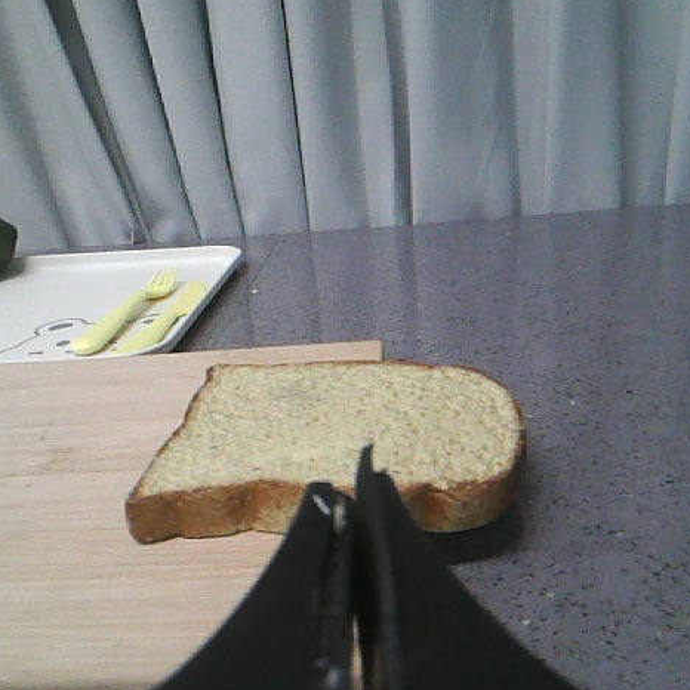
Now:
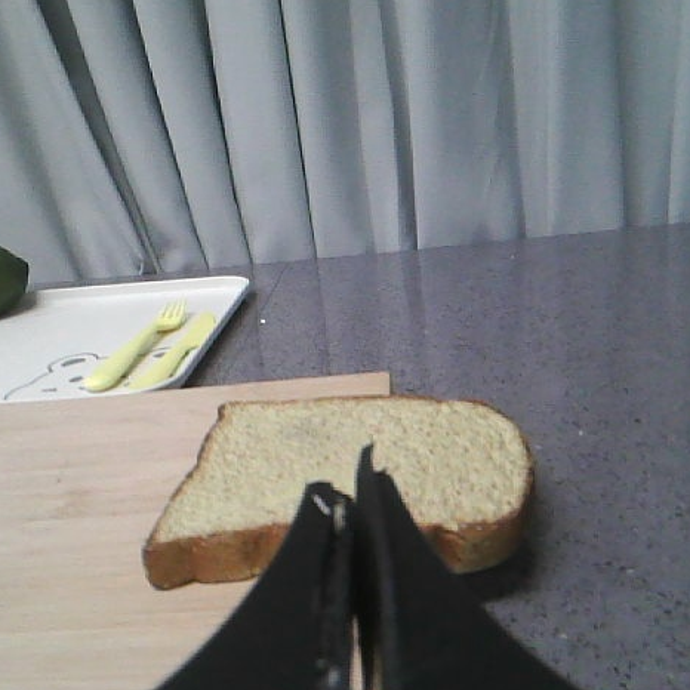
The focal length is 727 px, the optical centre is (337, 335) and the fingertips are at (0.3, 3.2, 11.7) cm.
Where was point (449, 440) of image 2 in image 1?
[440, 404]
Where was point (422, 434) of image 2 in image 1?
[413, 398]
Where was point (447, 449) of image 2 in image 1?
[439, 412]
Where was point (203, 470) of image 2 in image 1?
[190, 428]
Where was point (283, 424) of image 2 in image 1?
[272, 386]
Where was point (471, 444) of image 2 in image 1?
[462, 408]
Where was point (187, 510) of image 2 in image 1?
[172, 466]
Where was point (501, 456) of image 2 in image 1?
[492, 420]
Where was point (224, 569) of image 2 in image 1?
[209, 524]
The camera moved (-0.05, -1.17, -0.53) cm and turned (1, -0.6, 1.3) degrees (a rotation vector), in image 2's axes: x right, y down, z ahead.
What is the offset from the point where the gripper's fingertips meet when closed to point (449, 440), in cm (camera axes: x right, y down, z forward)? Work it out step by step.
Same point in image 1: (440, 404)
Lens distortion: small
With the camera's turn undone = (440, 404) rotated by (-1, 0.6, -1.3) degrees = (450, 414)
Shift in y = 414 - 440 = -26 px
Pixels from centre = 414 - 335 = 79 px
Depth = (focal length * move down - pixels from centre * move ahead) / shift = (727 * (-1.17) - 79 * (-0.53)) / (-26) = (-850.59 - (-41.87)) / (-26) = -808.72 / (-26) = 31.1 cm
Right of the camera = (x - centre x) * depth / focal length = (449 - 337) * 31.1 / 727 = 4.8 cm
Down from the camera = (y - centre y) * depth / focal length = (440 - 335) * 31.1 / 727 = 4.5 cm
From the fingertips = (right, down, depth) - fingertips = (4.8, 4.5, 31.1) - (0.3, 3.2, 11.7) = (4.5, 1.3, 19.4) cm
Would closing now pinch that exact spot? no
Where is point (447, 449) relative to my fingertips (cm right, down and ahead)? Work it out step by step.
Same point in image 1: (439, 412)
Lens distortion: small
With the camera's turn undone = (439, 412) rotated by (-1, 0.6, -1.3) degrees = (449, 423)
Shift in y = 423 - 449 = -26 px
Pixels from centre = 423 - 335 = 88 px
Depth = (focal length * move down - pixels from centre * move ahead) / shift = (727 * (-1.17) - 88 * (-0.53)) / (-26) = (-850.59 - (-46.64)) / (-26) = -803.95 / (-26) = 30.9 cm
Right of the camera = (x - centre x) * depth / focal length = (447 - 337) * 30.9 / 727 = 4.7 cm
Down from the camera = (y - centre y) * depth / focal length = (449 - 335) * 30.9 / 727 = 4.8 cm
From the fingertips = (right, down, depth) - fingertips = (4.7, 4.8, 30.9) - (0.3, 3.2, 11.7) = (4.4, 1.6, 19.2) cm
Would closing now pinch that exact spot? no
